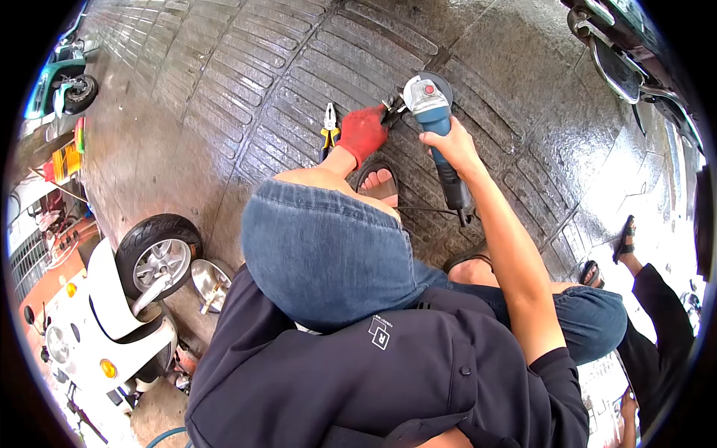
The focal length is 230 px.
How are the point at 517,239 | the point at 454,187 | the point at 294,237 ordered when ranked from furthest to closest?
the point at 454,187, the point at 517,239, the point at 294,237

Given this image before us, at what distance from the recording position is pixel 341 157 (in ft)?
1.301

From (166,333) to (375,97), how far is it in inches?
45.58

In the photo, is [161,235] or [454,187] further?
[161,235]

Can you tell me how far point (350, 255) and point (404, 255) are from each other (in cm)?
7.8

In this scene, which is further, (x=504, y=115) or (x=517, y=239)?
(x=504, y=115)

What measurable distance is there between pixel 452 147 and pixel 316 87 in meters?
0.358

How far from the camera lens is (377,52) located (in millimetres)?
432

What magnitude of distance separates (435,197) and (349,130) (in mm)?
275

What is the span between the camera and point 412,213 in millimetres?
581

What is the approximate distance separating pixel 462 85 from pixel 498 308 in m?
0.488

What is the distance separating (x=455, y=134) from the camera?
1.212ft

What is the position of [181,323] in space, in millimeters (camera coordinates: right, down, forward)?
(-1095, 610, 970)

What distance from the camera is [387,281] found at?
19.3 cm

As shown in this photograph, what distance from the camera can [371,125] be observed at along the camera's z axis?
40.7 centimetres

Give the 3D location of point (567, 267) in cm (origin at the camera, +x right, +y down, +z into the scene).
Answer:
(78.2, 16.7, 59.5)

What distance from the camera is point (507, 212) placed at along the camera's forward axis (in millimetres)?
306

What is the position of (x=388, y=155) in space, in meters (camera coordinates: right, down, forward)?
(0.065, -0.163, 0.535)

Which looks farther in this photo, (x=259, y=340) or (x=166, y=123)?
(x=166, y=123)

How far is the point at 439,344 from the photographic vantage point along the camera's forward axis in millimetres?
200

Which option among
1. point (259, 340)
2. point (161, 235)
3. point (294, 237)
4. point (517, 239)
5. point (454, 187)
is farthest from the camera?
point (161, 235)

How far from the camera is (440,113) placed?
371mm

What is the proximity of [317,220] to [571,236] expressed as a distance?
2.716 feet
